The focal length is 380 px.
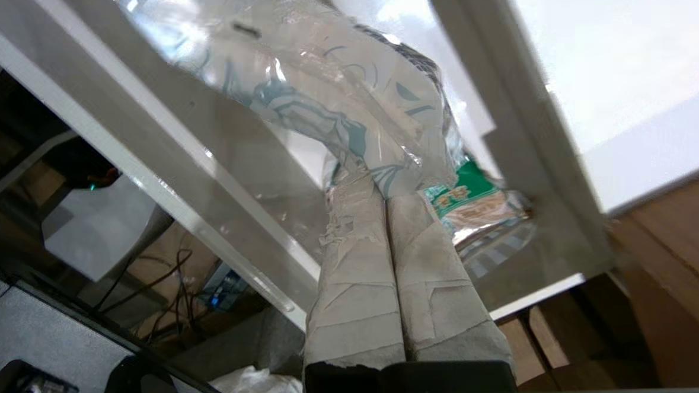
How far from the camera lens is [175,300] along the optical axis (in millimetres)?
1121

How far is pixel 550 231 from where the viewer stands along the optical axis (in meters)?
0.488

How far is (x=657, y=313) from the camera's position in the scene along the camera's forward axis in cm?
28.8

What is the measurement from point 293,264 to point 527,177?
34.3cm

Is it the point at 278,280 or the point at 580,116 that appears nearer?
the point at 580,116

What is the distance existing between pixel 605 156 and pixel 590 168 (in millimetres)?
13

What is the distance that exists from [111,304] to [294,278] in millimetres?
945

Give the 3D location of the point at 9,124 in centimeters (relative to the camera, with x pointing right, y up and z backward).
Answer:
(-53.4, 11.3, -59.7)

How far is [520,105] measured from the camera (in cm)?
47.3

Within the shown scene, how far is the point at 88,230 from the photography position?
715 mm

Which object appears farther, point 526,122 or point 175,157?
point 526,122

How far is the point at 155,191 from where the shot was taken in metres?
0.302

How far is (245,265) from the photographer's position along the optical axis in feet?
1.143

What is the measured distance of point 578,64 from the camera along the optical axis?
0.805 feet

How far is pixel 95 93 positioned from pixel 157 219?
498 millimetres

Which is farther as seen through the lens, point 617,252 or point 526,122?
point 526,122

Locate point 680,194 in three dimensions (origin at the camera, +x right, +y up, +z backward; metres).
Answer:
(0.250, 0.002, -0.287)

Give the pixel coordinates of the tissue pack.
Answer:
(335, 98)
